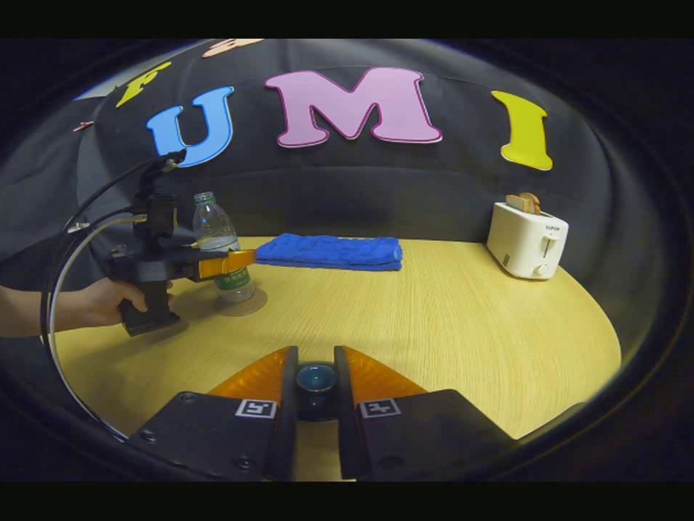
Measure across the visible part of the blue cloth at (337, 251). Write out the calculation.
True size ≈ 36.1 cm
Edge pixels: (256, 249), (402, 254)
Size in pixels = √((402 - 256)² + (254 - 249)²) = 146 px
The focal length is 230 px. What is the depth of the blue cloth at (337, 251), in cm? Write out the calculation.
Depth = focal length · true size / size in pixels = 230 · 36.1 / 146 = 56.9 cm
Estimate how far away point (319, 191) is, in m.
0.567
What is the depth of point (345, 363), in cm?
11.6
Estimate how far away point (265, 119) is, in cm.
45.8
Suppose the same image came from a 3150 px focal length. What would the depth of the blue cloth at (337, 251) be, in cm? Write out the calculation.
Depth = focal length · true size / size in pixels = 3150 · 36.1 / 146 = 778.9 cm
